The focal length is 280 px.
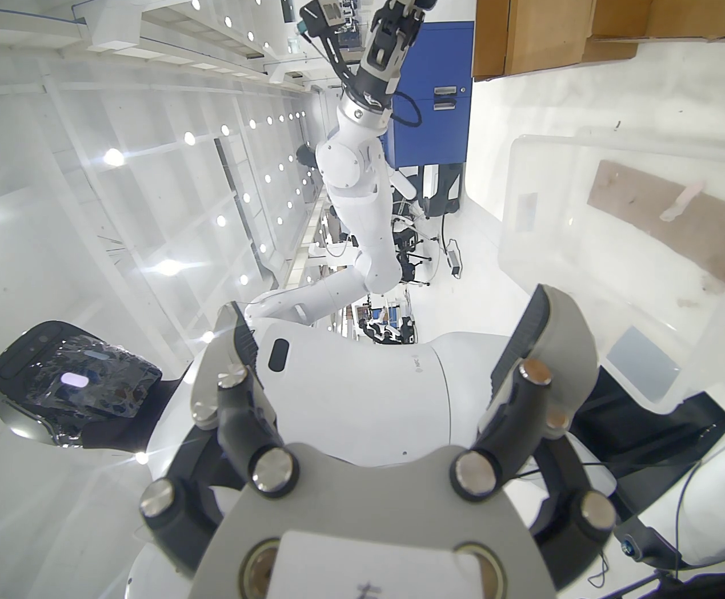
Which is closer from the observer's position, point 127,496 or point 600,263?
point 600,263

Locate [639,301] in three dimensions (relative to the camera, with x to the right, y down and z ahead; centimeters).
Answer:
(32.6, 0.3, 29.9)

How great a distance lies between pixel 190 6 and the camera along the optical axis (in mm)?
3780

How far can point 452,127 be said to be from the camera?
1289 mm

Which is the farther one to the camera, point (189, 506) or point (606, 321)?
point (606, 321)

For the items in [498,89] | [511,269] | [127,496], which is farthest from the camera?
[127,496]

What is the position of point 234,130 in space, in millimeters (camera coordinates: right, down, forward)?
(-2713, -3623, 5611)

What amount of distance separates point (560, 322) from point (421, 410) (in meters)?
0.381

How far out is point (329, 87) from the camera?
22.320 feet

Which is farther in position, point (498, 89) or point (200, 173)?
point (200, 173)

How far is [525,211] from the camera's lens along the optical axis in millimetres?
405

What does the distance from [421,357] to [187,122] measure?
590.9 cm

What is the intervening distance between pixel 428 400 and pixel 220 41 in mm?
7536

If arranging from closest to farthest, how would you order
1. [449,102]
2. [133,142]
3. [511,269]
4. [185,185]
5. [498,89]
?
[511,269] → [498,89] → [449,102] → [133,142] → [185,185]

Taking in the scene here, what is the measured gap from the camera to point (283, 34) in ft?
19.780

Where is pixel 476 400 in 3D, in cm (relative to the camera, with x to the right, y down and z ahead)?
(18.0, 15.6, 42.2)

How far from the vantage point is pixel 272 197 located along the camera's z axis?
21.953 ft

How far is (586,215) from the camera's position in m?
0.360

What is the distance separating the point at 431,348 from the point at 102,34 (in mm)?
4763

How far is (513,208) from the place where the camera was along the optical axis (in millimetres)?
404

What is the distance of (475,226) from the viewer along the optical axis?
2227 millimetres

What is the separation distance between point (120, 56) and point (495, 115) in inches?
215.18

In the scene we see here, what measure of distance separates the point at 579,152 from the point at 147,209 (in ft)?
15.998
